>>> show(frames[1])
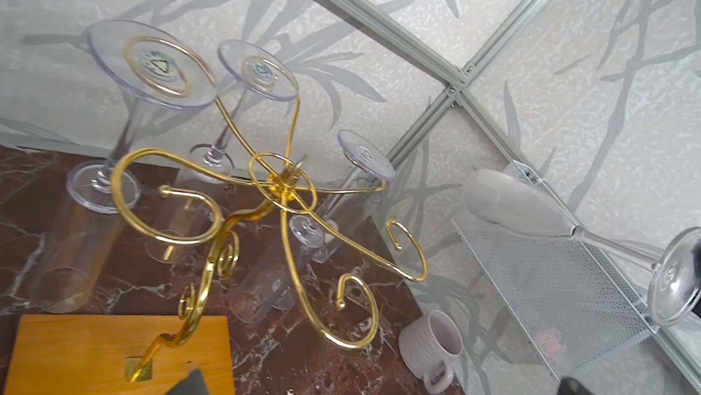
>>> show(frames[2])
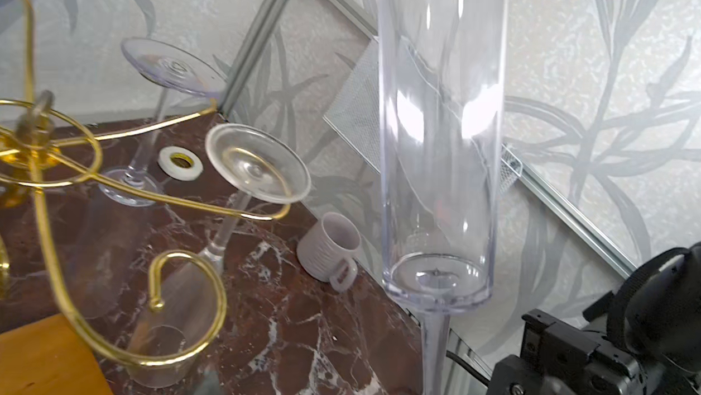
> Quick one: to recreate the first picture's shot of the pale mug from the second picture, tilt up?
Yes
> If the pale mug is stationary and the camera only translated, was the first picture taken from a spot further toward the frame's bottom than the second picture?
No
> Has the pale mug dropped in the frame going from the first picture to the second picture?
No
